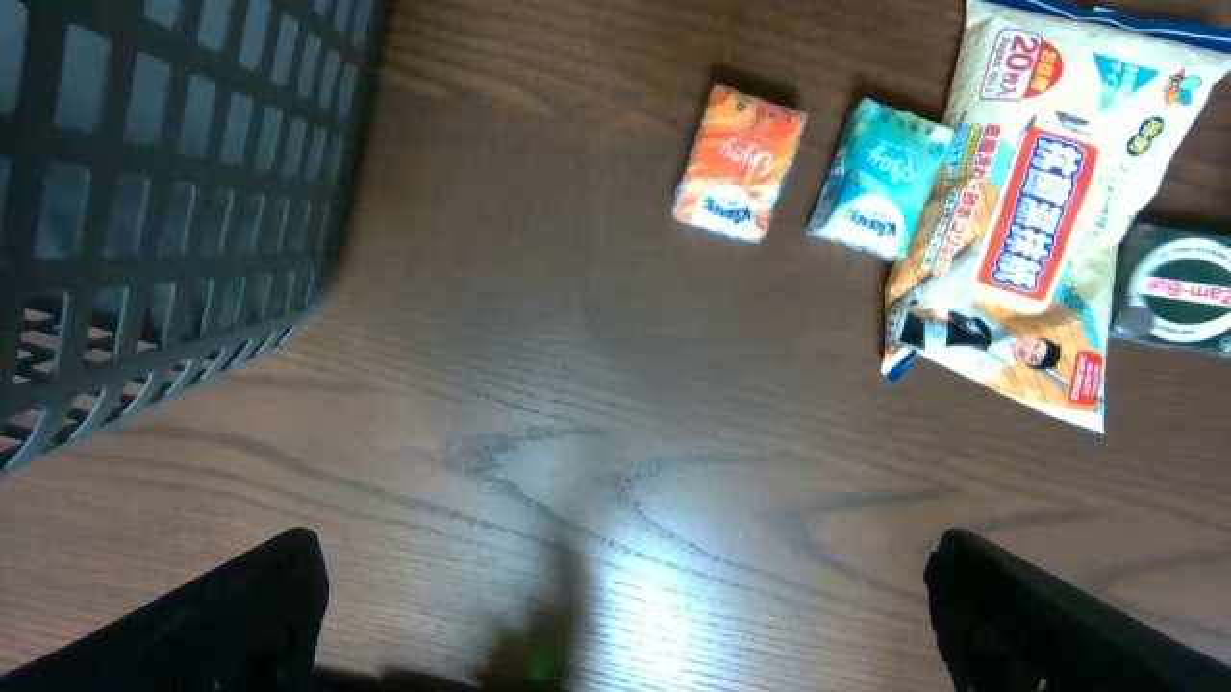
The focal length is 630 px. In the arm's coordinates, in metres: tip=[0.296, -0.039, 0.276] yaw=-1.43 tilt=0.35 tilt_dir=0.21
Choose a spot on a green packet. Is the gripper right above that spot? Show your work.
Green packet: pixel (1174, 277)
Going straight down, the gripper lands at: (631, 353)
Gap right in the picture ≈ 0.295 m
Gap up in the picture ≈ 0.050 m
Picture right, in the arm's axes = (cos(yaw), sin(yaw)) = (cos(-1.43), sin(-1.43)) = (0.140, -0.990)
Picture up, in the arm's axes = (-sin(yaw), cos(yaw)) = (0.990, 0.140)
Move = gap right * picture right + gap up * picture up = 0.295 * (0.140, -0.990) + 0.050 * (0.990, 0.140) = (0.091, -0.285) m
New position = tip + move = (0.296, -0.039) + (0.091, -0.285) = (0.387, -0.324) m
Distance to move = sqrt(0.091^2 + (-0.285)^2) = 0.299 m
Lined up (within 0.02 m)? 0.299 >= 0.02, so no
